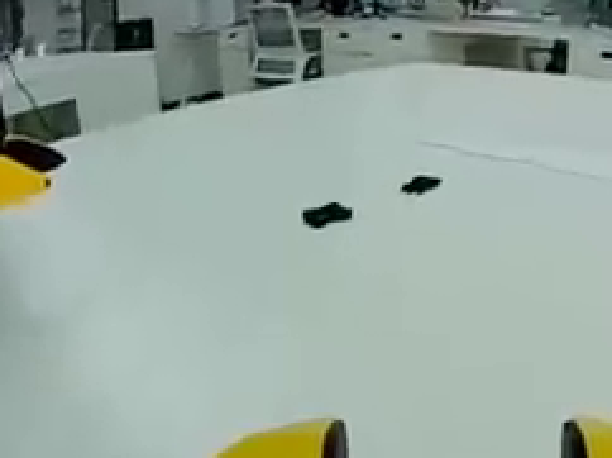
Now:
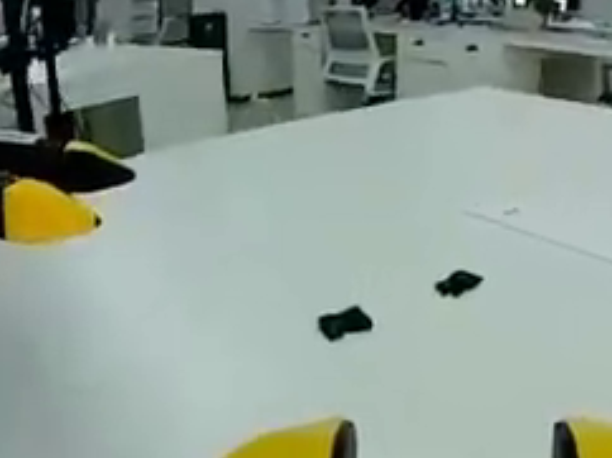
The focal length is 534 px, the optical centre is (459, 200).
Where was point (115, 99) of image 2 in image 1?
[53, 103]
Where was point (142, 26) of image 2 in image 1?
[67, 39]
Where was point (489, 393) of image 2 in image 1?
[464, 251]
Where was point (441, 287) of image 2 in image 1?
[407, 189]
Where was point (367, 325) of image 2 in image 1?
[348, 215]
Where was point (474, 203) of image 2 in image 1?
[424, 136]
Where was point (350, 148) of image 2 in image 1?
[301, 107]
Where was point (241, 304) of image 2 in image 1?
[227, 214]
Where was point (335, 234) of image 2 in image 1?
[302, 162]
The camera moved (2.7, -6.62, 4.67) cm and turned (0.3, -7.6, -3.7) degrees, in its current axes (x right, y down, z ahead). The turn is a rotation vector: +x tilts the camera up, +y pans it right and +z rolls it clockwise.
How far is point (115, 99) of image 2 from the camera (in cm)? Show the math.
Match in image 1: (53, 103)
Lens distortion: too large to triangulate
Estimated depth: about 171.4 cm
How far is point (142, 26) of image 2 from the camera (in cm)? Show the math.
Match in image 1: (67, 39)
Lens distortion: too large to triangulate
Estimated depth: about 475.7 cm
